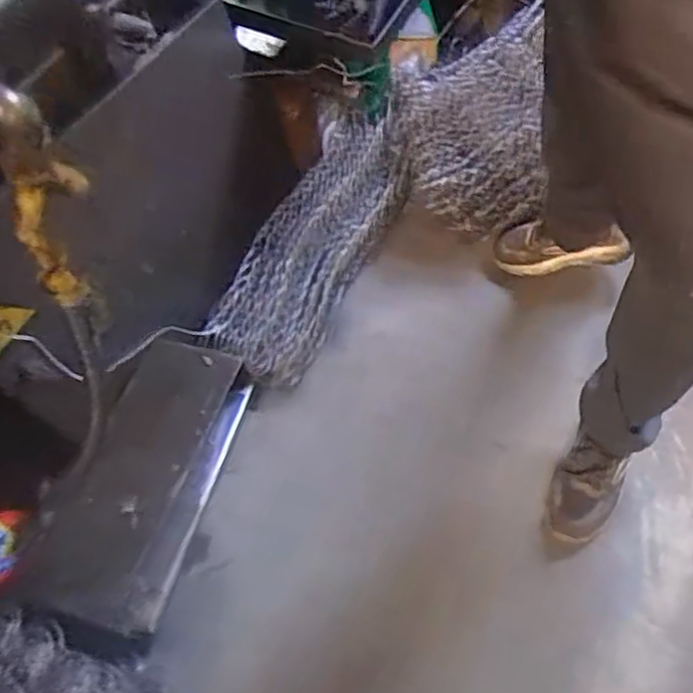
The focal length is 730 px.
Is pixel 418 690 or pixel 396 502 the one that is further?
pixel 396 502

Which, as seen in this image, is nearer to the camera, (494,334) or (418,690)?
(418,690)

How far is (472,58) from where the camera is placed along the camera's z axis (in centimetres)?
135.8

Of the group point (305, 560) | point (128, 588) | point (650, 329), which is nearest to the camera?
point (650, 329)

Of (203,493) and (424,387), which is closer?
(203,493)

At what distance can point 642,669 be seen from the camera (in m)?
1.014

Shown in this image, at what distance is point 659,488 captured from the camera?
1.121 metres

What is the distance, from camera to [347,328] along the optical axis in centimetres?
132.0

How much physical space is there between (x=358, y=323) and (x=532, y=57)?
590mm

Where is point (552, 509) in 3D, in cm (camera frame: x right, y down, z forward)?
(31.9, 24.9, 110.4)

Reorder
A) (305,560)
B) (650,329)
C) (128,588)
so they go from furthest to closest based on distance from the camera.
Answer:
(305,560) > (128,588) > (650,329)

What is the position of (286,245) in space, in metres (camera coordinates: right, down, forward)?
(-0.094, -0.176, 1.281)

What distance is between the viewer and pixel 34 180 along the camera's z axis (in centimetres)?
64.4

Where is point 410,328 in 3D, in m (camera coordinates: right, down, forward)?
(0.121, -0.035, 1.329)

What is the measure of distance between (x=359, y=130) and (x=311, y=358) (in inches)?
17.45

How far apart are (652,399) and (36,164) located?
0.768m

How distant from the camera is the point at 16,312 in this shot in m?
1.063

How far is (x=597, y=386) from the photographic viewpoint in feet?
3.379

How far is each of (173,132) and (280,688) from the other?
0.838 m

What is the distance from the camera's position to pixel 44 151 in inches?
25.20

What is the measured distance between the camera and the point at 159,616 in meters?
1.107

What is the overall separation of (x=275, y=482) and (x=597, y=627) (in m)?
0.548

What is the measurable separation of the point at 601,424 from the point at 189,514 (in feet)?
2.052
